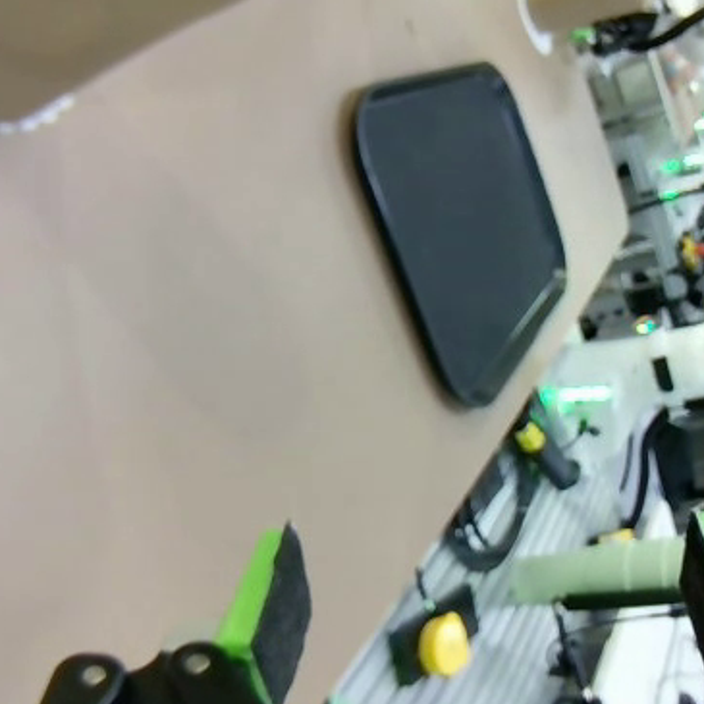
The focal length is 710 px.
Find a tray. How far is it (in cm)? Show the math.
Pixel: (460, 226)
Endpoints: (416, 77), (515, 365)
Span in the image = √((515 − 416)² + (365 − 77)²) = 305 px
Real span ≈ 26.4 cm
Distance from the camera = focal length × real span / span in the image = 710 × 26.4 / 305 = 61.5 cm
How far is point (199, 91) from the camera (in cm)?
36.4
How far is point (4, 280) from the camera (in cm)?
24.8
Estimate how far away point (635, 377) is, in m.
1.024
